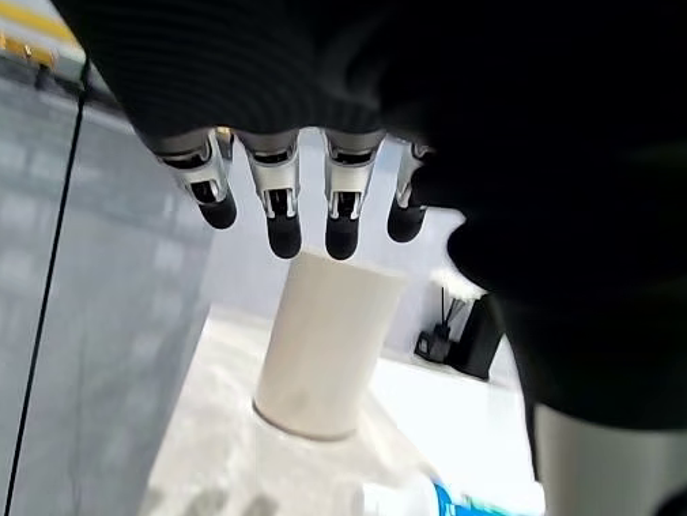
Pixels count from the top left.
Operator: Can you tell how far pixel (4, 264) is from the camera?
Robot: 518 mm
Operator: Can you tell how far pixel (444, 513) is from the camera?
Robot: 197 mm
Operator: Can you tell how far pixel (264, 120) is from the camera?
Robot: 82 mm
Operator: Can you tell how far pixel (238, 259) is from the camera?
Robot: 598 mm
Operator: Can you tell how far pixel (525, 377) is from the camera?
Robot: 68 mm
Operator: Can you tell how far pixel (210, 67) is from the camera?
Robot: 67 mm
